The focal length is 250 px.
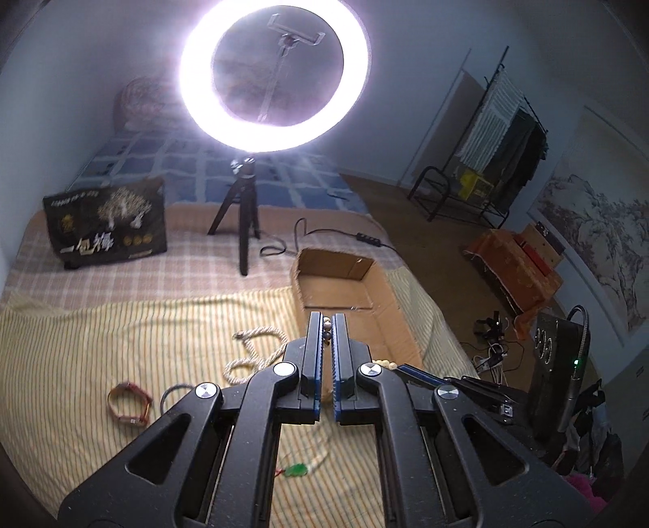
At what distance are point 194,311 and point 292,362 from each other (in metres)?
0.317

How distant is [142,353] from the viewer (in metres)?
0.253

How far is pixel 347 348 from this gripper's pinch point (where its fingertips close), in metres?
0.042

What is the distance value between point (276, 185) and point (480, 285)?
56.53 inches

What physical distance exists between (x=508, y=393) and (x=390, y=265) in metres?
0.466

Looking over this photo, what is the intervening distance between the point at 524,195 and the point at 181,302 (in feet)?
11.597

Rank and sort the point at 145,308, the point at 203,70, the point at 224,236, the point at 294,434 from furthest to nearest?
1. the point at 224,236
2. the point at 145,308
3. the point at 294,434
4. the point at 203,70

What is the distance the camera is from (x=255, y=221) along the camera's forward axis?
48.2 centimetres

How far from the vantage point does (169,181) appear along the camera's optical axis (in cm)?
56.1

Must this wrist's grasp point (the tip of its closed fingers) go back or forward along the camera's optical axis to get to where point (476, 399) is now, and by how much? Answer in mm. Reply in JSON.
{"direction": "forward", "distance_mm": 31}

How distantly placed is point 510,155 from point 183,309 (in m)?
2.467

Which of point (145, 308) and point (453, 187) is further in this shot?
point (453, 187)

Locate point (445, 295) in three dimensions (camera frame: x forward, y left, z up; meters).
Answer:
(1.208, -0.635, -0.204)

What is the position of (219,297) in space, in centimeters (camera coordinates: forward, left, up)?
(36.4, 16.6, -6.4)

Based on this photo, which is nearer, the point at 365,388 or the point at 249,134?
the point at 365,388

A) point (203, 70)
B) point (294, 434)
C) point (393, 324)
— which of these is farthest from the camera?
point (393, 324)

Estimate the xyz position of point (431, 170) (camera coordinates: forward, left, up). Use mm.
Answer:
(2001, -951, 769)

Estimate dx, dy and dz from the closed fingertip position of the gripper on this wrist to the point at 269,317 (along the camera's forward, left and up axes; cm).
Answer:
(25.2, 8.8, -6.2)

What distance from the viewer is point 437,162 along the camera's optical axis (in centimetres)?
212.7

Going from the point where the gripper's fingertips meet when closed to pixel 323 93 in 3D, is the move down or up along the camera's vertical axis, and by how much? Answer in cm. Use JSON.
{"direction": "up", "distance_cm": 27.0}

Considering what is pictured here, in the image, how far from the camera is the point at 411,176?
218.2cm

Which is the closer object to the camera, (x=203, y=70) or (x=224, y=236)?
(x=203, y=70)

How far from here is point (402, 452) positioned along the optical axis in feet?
0.140

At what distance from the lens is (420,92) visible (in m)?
1.557

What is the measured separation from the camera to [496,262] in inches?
55.74

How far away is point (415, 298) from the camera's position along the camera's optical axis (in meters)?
0.539

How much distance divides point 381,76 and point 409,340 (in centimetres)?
175.3
